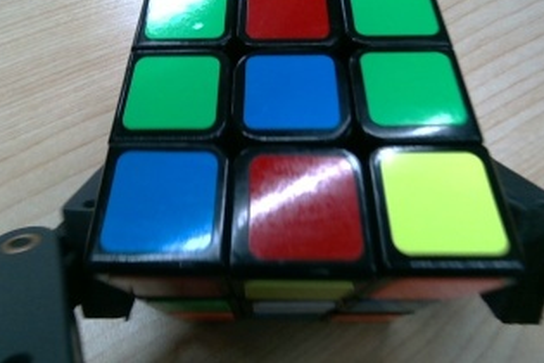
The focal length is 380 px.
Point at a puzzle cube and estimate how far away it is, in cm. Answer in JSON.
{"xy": [304, 125], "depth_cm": 6.6}
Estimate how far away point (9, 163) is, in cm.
12.0
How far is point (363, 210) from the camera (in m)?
0.057
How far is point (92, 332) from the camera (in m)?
0.095
